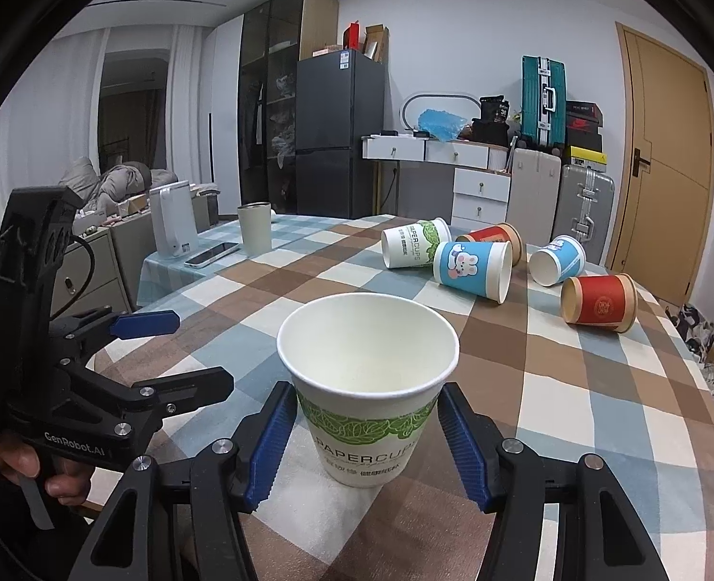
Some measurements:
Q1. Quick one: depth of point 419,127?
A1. 167.0cm

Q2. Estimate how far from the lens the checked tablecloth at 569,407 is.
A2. 16.6cm

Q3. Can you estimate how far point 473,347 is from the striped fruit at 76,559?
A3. I can't answer that: there isn't a striped fruit in the photo.

